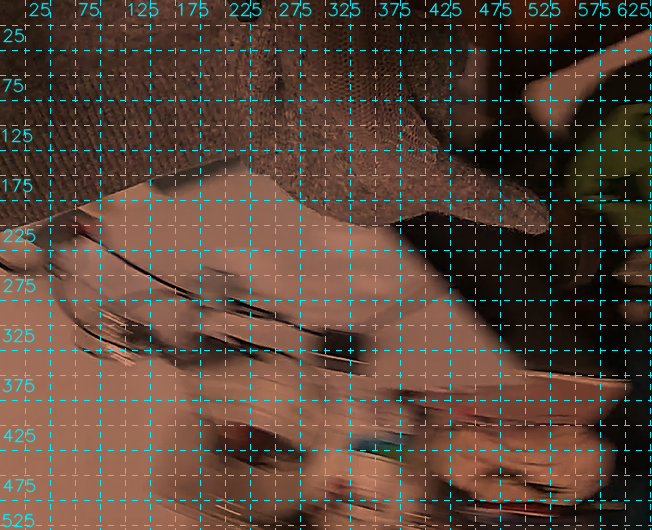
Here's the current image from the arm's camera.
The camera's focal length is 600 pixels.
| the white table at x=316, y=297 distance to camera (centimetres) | 56.6 |
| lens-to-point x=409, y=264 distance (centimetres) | 47.7 |
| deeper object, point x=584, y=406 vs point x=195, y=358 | point x=195, y=358 |
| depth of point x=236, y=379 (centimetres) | 81.3 |
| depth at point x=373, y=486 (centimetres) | 83.5 |
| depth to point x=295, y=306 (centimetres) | 59.4 |
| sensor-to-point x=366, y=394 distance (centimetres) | 81.6 |
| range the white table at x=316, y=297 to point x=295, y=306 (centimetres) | 3.7 |
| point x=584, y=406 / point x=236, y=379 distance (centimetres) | 46.2 |
